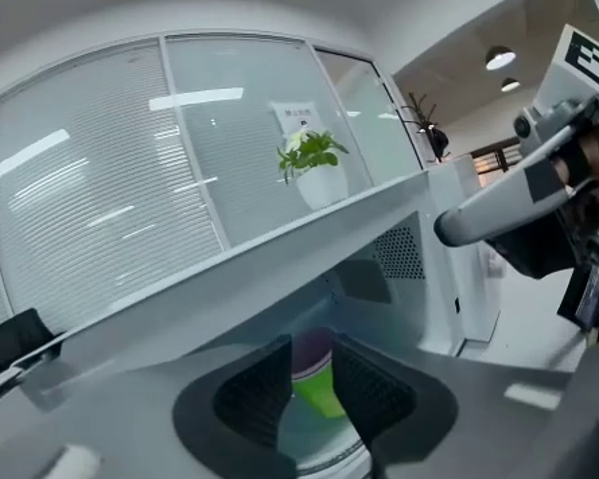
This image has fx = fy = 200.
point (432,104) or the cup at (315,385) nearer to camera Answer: the cup at (315,385)
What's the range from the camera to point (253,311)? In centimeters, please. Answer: 10.3 centimeters
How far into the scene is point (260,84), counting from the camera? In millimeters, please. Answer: 1068 millimeters
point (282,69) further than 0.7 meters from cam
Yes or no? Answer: yes
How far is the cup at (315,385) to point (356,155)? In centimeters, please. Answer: 148.1 centimeters
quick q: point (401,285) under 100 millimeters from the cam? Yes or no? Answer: no
